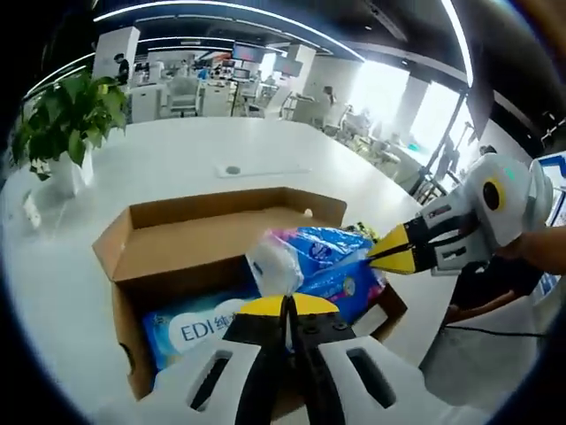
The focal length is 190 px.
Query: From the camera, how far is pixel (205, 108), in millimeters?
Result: Its depth is about 2356 millimeters.
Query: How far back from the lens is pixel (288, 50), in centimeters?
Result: About 453.3 centimeters from the camera.
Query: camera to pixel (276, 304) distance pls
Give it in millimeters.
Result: Roughly 94 millimeters from the viewpoint.
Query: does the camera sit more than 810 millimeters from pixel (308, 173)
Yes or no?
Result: no
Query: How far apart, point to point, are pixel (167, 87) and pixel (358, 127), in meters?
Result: 3.968 meters or so.
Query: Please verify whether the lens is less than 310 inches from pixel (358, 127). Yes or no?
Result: yes
